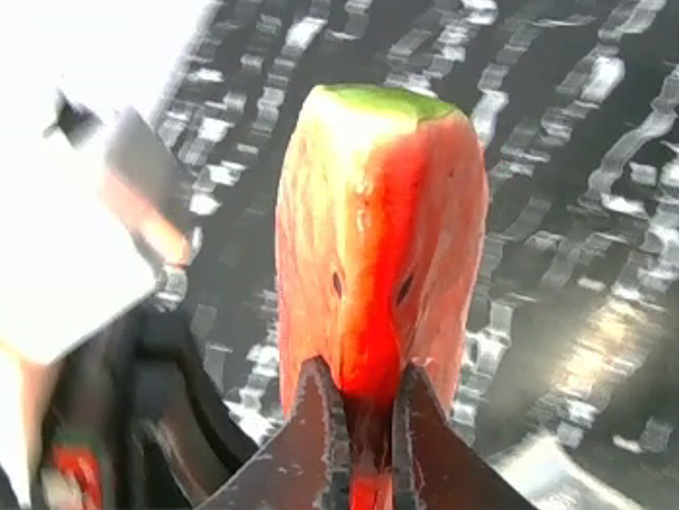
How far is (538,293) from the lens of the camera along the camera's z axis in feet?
1.452

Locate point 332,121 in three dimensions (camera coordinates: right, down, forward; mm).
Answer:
(-1, -19, 109)

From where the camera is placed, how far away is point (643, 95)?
424 mm

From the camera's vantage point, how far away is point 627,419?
15.77 inches

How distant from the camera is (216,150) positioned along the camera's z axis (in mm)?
625

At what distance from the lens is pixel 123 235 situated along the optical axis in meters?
0.142

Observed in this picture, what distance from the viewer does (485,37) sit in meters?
0.492

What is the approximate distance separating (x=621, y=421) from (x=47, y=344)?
337mm

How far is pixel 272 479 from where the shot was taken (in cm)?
8.9

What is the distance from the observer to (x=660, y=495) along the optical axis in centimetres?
38.4

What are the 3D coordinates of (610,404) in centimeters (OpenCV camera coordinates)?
(14.9, 8.2, 40.8)

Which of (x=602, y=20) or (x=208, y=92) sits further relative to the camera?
(x=208, y=92)

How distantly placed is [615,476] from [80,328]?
13.28 inches

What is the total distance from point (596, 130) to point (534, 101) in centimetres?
4.6

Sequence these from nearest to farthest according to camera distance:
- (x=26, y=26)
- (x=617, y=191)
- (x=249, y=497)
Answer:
(x=249, y=497), (x=617, y=191), (x=26, y=26)

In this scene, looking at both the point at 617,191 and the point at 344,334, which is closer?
the point at 344,334

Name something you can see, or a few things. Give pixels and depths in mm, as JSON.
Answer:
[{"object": "red plastic watermelon slice", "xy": [377, 235], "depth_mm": 104}]

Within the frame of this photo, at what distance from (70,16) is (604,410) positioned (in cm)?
51.5
